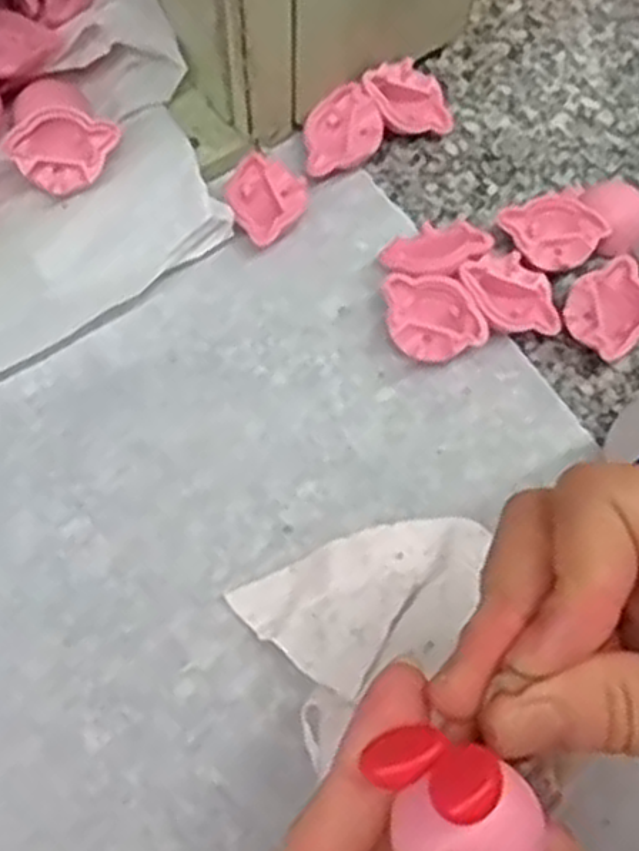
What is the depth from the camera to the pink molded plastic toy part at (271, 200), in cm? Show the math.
Edges: (244, 234), (302, 176)
Real span across the line of sight ~ 3.0 cm
Span in pixels = sqrt((302 - 244)**2 + (234 - 176)**2) = 82 px
Focal length ~ 1030 px
Distance from the camera = focal length * real span / span in pixels = 1030 * 3.0 / 82 = 37.7 cm
